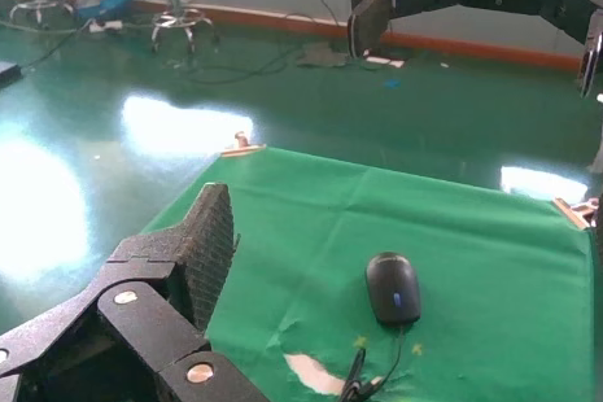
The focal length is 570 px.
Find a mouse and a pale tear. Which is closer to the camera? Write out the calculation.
Mouse: pixel (389, 272), depth ≈ 68.8 cm
Pale tear: pixel (313, 375), depth ≈ 59.3 cm
Depths: 59.3 < 68.8
Answer: pale tear
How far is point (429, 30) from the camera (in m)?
3.66
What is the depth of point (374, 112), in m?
2.98
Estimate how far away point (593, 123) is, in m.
2.94
